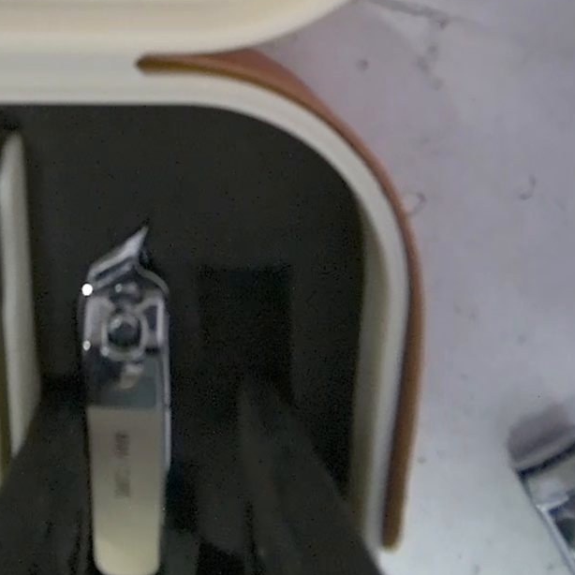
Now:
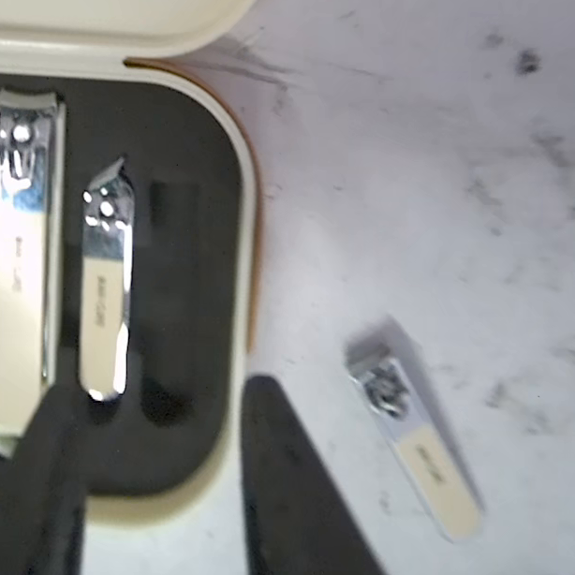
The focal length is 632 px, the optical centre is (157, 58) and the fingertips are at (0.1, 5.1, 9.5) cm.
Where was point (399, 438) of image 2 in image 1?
out of view
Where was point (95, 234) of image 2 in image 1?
[103, 369]
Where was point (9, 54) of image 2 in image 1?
out of view
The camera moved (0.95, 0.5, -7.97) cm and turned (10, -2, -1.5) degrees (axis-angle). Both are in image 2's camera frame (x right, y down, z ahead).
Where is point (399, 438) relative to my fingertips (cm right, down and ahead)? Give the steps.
Same point in image 1: out of view, so can't triangulate
Depth ≈ 16.5 cm
Right of the camera ≈ 6.3 cm
Down from the camera ≈ 9.3 cm
From the fingertips = (right, down, depth) − fingertips = (6.3, 9.3, 16.5) − (0.1, 5.1, 9.5) = (6.2, 4.2, 7.0) cm
Between the fingers? no
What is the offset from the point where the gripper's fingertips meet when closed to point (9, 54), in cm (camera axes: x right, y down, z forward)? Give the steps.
Same point in image 1: out of view, so can't triangulate
Depth ≈ 14.9 cm
Right of the camera = (x − centre x) × depth ÷ focal length = (9 − 157) × 14.9 ÷ 632 = -3.5 cm
Down from the camera = (y − centre y) × depth ÷ focal length = (54 − 58) × 14.9 ÷ 632 = -0.1 cm
From the fingertips = (right, down, depth) − fingertips = (-3.5, -0.1, 14.9) − (0.1, 5.1, 9.5) = (-3.6, -5.2, 5.4) cm
Between the fingers? no
